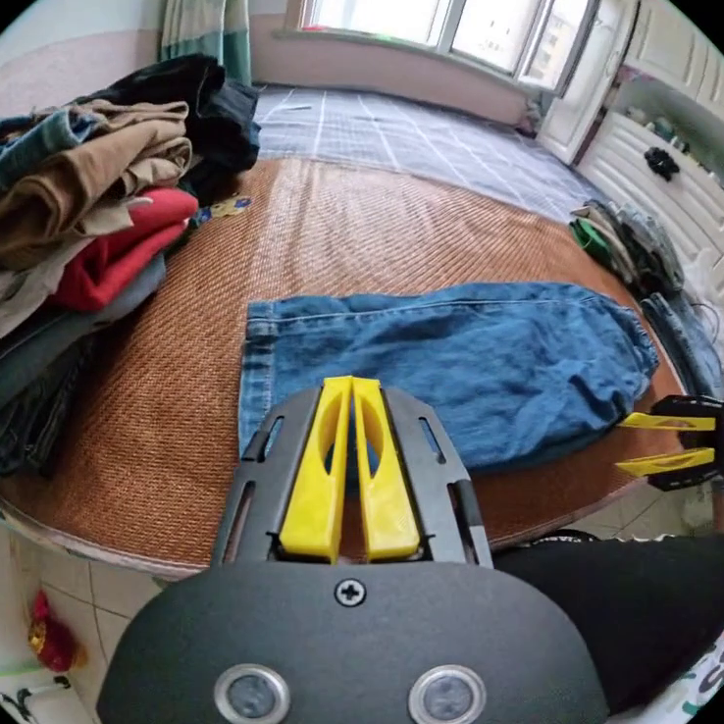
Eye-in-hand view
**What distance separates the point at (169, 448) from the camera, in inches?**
around 15.2 in

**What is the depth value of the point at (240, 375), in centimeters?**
around 47.7 cm

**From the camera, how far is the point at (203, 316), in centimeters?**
around 52.9 cm

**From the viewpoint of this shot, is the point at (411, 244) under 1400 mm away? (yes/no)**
yes

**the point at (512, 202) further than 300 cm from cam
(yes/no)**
no

